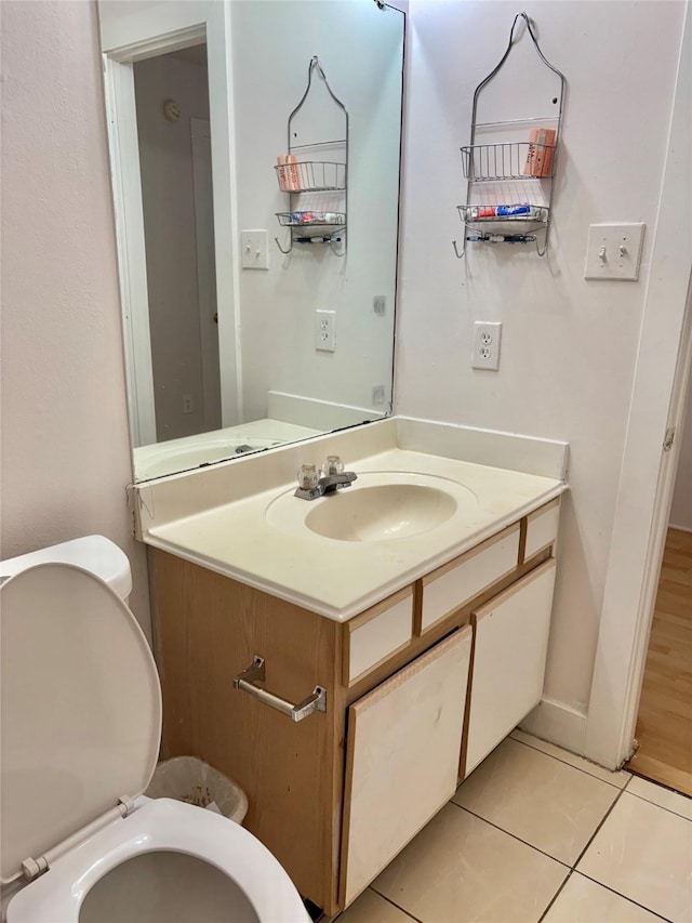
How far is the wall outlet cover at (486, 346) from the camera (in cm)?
175.6
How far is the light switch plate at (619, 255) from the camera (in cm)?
151.2
